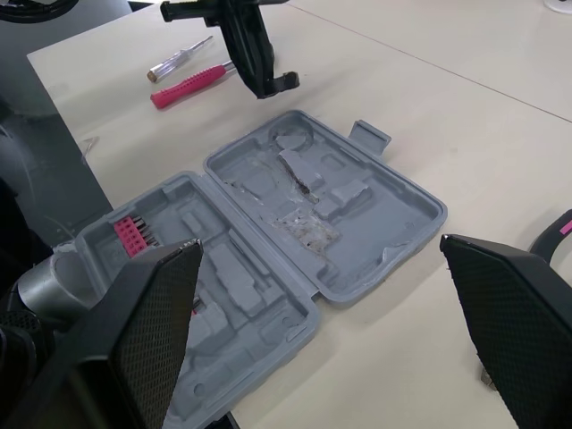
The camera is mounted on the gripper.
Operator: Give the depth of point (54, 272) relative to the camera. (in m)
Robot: roughly 0.363 metres
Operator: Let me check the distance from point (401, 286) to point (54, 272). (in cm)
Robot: roughly 34.3 centimetres
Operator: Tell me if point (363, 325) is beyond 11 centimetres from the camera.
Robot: yes
